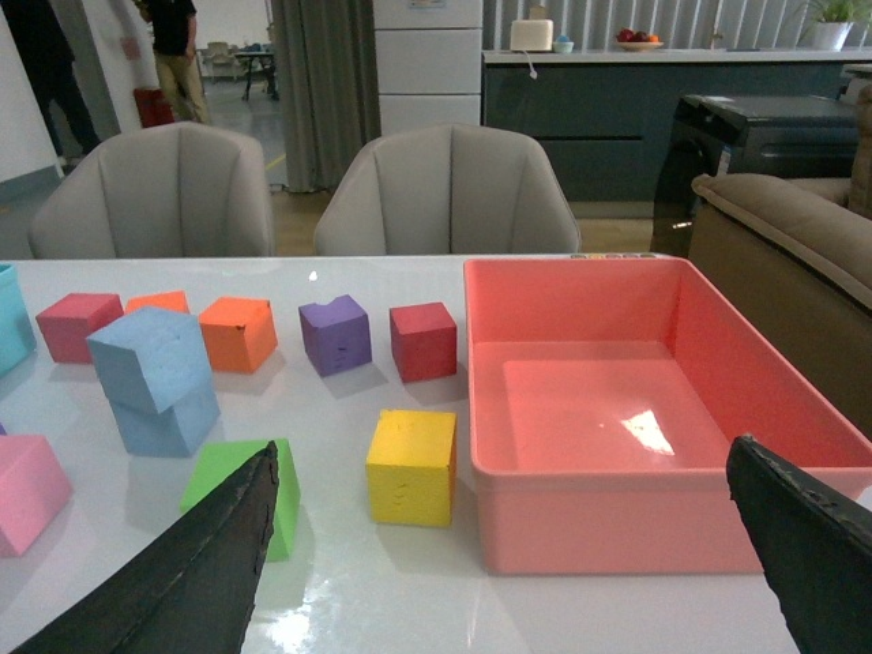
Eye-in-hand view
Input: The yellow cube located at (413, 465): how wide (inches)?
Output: 2.4 in.
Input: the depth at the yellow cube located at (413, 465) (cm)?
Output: 38.1 cm.
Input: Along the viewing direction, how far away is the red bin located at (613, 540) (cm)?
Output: 34.6 cm.
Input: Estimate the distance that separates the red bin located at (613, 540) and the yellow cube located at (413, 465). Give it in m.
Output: 0.140 m.
